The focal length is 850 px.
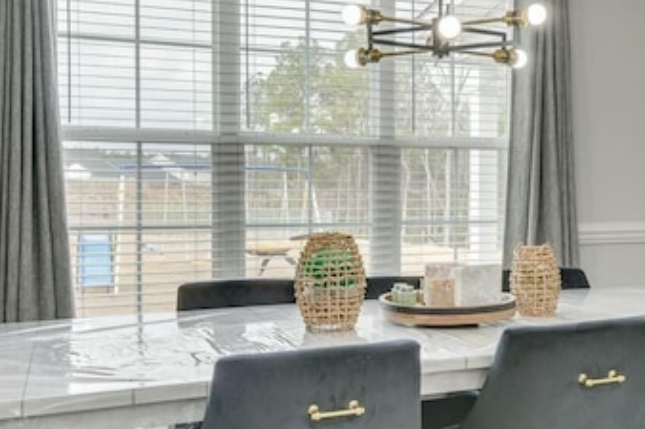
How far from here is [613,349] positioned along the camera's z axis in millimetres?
1956

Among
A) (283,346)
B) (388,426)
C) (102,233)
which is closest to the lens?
(388,426)

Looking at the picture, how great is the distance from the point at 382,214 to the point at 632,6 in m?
1.89

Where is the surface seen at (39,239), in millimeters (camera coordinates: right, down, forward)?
(-1127, 97, 3589)

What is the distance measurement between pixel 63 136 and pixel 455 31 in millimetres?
1960

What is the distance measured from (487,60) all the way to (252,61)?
1.26 m

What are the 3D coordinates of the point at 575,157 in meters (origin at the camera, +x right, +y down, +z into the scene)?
(1.34, -0.30, 4.38)

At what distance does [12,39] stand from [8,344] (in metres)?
1.65

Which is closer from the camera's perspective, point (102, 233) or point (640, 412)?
point (640, 412)

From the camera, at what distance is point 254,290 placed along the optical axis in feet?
10.0

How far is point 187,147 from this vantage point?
394 cm

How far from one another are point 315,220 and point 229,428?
2449 mm

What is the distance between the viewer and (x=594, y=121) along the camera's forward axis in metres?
4.52

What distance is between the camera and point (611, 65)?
14.9 feet

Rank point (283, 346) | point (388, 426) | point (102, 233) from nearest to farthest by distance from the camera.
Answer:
1. point (388, 426)
2. point (283, 346)
3. point (102, 233)

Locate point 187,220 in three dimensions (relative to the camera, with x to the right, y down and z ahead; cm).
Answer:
(-60, 2, 394)

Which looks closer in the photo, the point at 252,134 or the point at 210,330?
the point at 210,330

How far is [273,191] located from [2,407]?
7.82 ft

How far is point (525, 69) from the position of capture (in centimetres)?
426

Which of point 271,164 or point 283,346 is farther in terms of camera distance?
point 271,164

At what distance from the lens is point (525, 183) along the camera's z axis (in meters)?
4.24

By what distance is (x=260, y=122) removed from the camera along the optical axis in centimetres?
402

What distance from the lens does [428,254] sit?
430 centimetres
